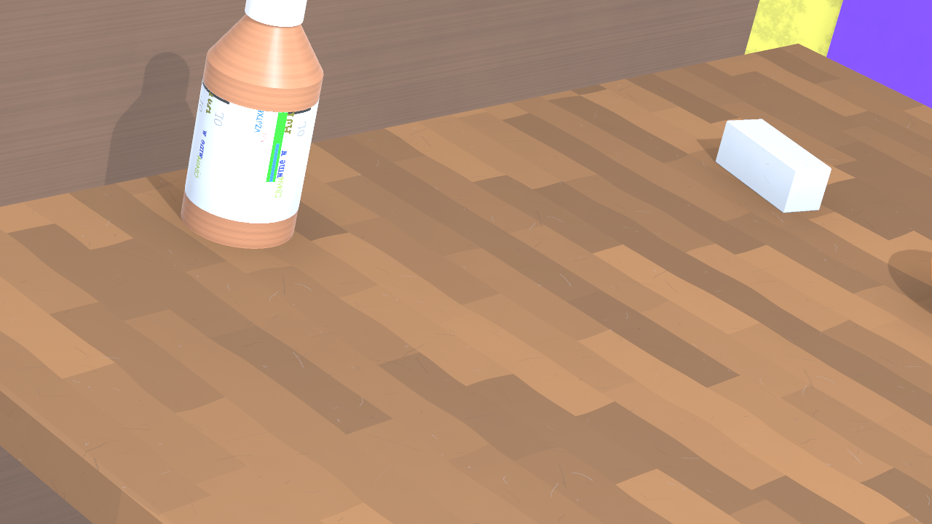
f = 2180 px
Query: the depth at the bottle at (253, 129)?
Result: 1.101 m.
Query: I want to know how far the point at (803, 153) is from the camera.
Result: 1.332 m.
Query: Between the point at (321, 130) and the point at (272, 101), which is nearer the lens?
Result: The point at (272, 101).
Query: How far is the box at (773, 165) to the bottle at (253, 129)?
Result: 0.368 m.
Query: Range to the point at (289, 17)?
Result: 1.093 m.
